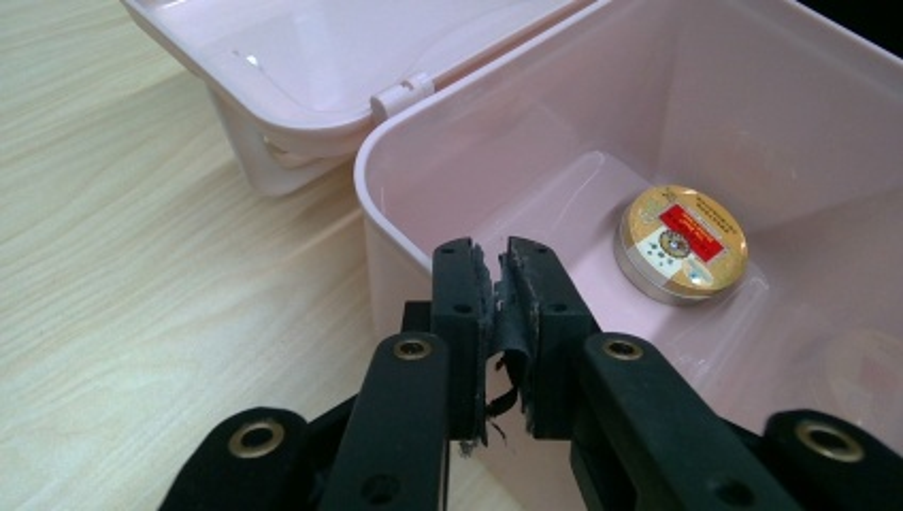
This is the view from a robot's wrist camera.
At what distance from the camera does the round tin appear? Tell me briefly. About 25.3 cm from the camera.
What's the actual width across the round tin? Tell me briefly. Best guess: 6.7 cm.
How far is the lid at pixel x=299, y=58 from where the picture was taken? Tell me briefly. 19.3 cm.
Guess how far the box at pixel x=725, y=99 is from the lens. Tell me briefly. Around 24.2 cm.
